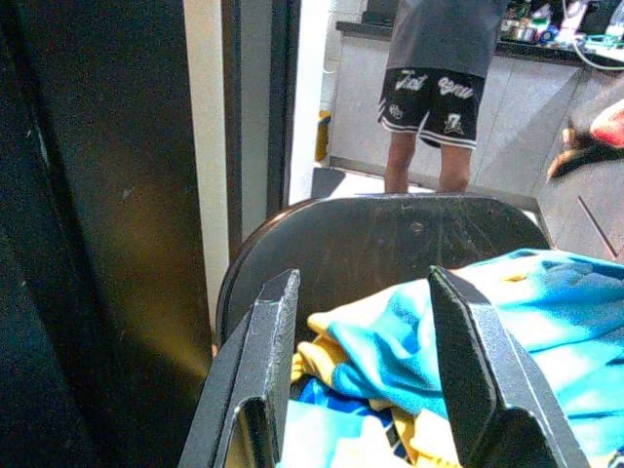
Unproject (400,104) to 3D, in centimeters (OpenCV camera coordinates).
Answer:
(24.2, -37.2, 115.1)

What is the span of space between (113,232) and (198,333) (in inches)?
5.84

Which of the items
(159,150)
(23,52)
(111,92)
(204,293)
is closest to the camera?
(23,52)

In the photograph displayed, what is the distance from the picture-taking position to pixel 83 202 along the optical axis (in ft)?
0.566

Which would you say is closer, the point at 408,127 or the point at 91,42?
the point at 91,42

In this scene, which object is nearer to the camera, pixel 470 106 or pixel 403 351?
pixel 403 351

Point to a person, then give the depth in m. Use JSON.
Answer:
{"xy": [430, 88], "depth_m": 1.115}

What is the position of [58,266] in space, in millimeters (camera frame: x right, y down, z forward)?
(-107, 14, 166)

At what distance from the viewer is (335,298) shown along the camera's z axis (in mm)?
417

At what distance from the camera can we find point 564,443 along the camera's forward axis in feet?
0.210

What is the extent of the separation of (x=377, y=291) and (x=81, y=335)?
29.8 centimetres

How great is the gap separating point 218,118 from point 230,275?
1.462ft

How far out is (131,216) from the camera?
0.684ft

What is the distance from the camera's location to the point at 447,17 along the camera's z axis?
1.040 metres

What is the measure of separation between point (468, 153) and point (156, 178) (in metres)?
1.089

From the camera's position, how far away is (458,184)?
1175 millimetres

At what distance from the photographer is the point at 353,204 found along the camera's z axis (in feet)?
1.341

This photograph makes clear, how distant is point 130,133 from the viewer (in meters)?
0.191
